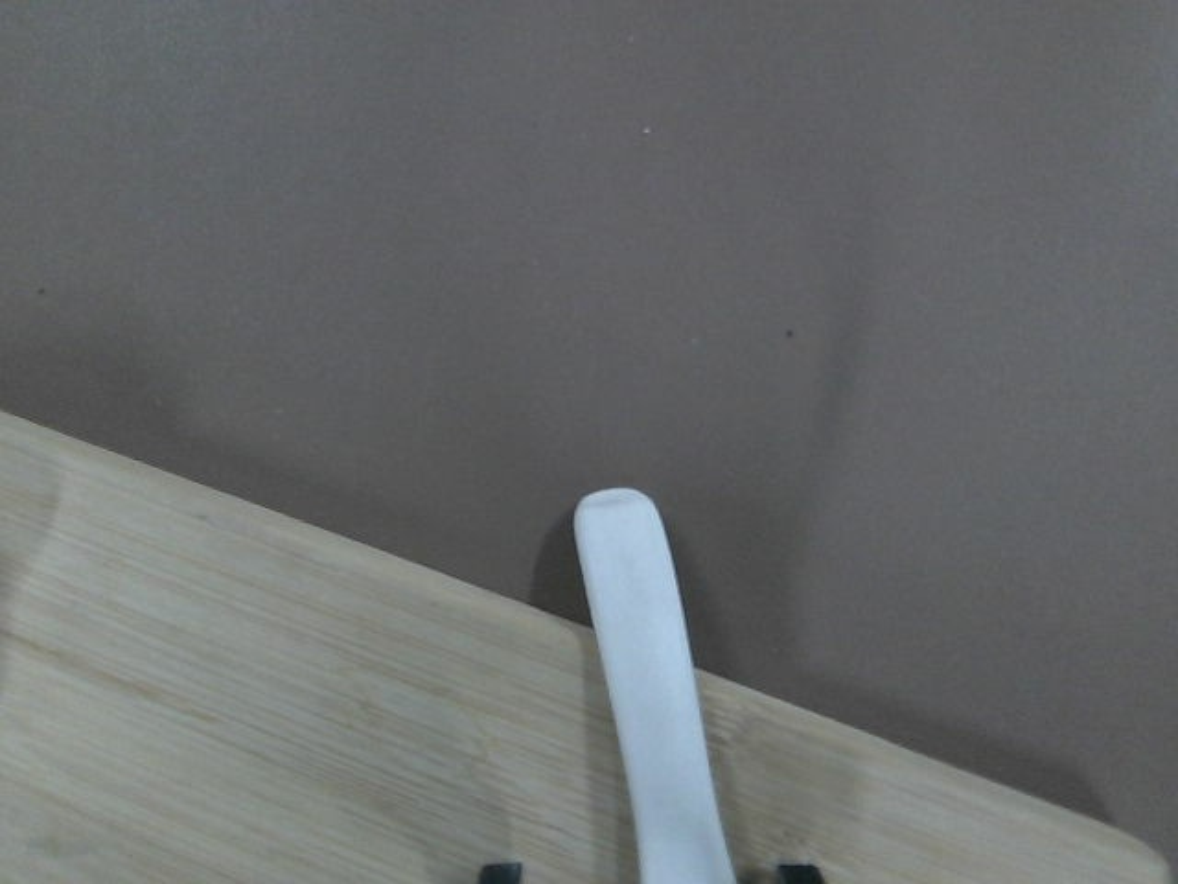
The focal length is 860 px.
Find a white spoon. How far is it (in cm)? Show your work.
Location: (623, 551)
Opposite edges: (612, 697), (695, 681)
Size in pixels = sqrt((695 - 612)^2 + (697 - 681)^2) = 85 px
Real size: about 1.5 cm
Distance from the camera = focal length * real size / size in pixels = 860 * 1.5 / 85 = 15.2 cm
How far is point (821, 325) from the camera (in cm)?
17.9
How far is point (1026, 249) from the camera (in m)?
0.18
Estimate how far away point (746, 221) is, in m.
0.18
